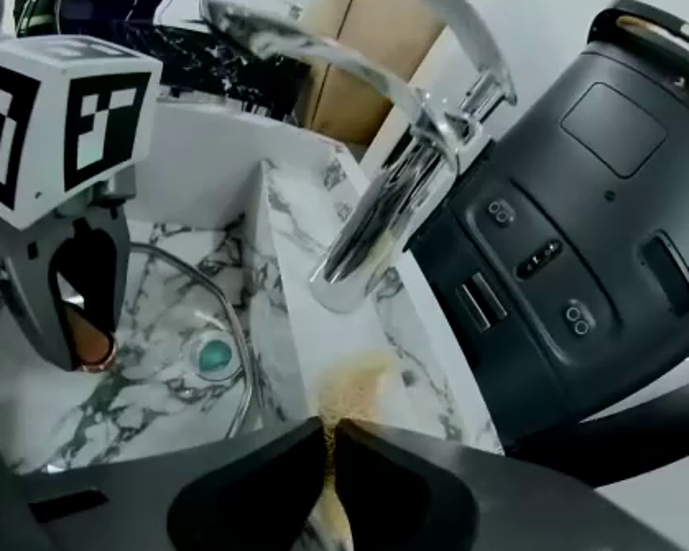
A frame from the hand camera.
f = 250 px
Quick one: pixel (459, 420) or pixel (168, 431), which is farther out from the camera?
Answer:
pixel (168, 431)
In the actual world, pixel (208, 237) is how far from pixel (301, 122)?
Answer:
about 21.3 inches
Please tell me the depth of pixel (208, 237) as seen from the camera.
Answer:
about 13.3 inches
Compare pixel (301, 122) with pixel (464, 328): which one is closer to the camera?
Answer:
pixel (464, 328)
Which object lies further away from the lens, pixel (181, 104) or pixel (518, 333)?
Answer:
pixel (518, 333)
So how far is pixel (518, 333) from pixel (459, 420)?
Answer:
about 13.5 inches
